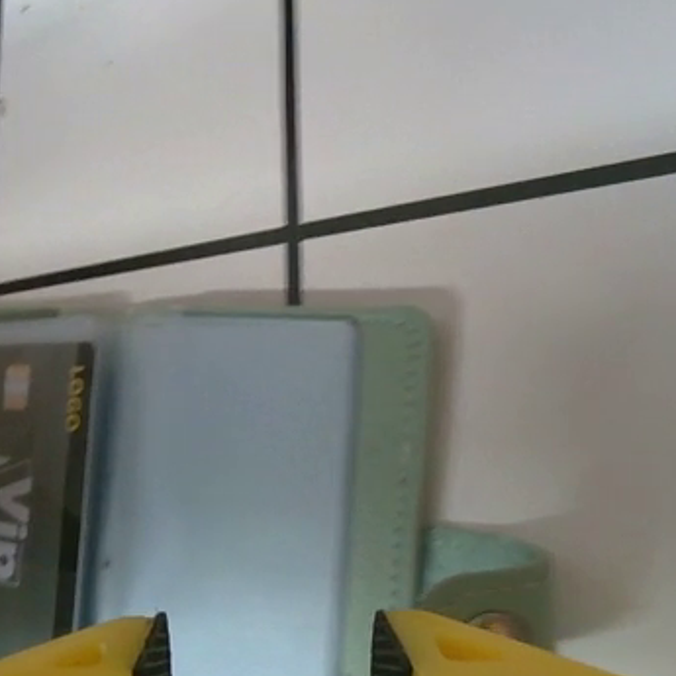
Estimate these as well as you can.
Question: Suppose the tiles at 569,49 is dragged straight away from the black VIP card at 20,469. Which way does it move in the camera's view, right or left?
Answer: Right.

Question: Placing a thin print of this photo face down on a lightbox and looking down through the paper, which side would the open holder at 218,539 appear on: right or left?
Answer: Right.

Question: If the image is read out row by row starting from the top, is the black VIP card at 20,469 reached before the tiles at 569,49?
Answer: No.

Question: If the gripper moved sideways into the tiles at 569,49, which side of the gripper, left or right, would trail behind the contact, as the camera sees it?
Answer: Left.

